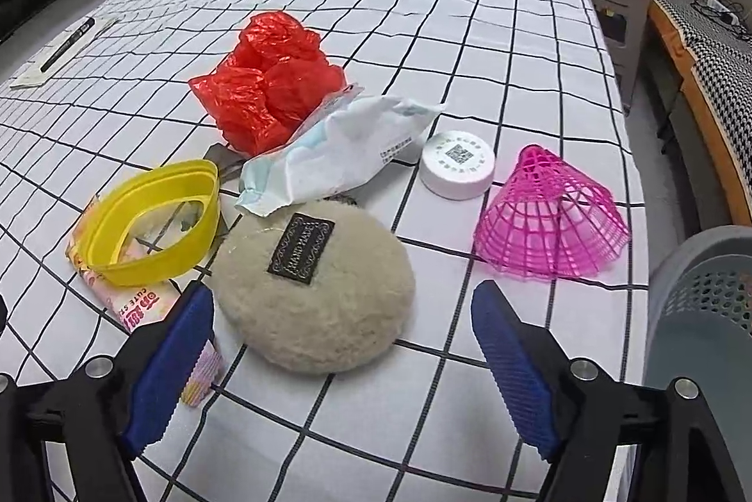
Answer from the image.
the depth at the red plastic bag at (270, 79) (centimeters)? approximately 19.2 centimeters
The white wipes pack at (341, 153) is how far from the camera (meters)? approximately 0.164 meters
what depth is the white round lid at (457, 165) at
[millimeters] approximately 190 millimeters
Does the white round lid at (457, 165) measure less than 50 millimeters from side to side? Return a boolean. true
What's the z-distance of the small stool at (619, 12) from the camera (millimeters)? approximately 1075 millimeters
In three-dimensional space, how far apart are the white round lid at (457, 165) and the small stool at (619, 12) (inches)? approximately 57.8 inches
